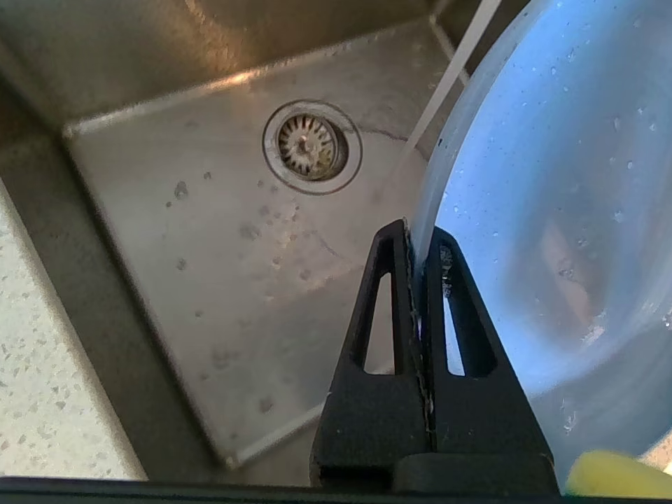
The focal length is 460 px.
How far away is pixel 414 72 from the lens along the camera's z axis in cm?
61.9

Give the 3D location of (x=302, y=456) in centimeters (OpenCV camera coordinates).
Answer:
(-3.3, 20.4, 45.2)

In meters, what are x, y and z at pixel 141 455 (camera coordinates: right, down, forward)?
(-0.111, 0.116, 0.263)

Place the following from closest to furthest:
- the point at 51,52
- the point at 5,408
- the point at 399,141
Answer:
the point at 5,408 < the point at 51,52 < the point at 399,141

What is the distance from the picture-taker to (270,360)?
48.3 centimetres

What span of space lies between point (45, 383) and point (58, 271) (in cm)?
7.1

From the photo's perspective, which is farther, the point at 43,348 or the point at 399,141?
the point at 399,141

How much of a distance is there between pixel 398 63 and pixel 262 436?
1.634ft

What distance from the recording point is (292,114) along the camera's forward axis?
22.27 inches

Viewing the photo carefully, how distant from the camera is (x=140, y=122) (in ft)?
1.71

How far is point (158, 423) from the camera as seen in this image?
1.110ft

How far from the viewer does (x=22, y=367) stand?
24.2 centimetres

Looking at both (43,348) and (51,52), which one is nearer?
(43,348)

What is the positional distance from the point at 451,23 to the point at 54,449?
65.6 cm

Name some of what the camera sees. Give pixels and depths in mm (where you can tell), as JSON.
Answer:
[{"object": "round drain", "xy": [311, 145], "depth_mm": 561}, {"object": "wet plate", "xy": [616, 175]}]

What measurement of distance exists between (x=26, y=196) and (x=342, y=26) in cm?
42.5

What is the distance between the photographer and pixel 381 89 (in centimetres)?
60.2

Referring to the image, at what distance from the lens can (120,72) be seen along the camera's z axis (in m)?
0.47
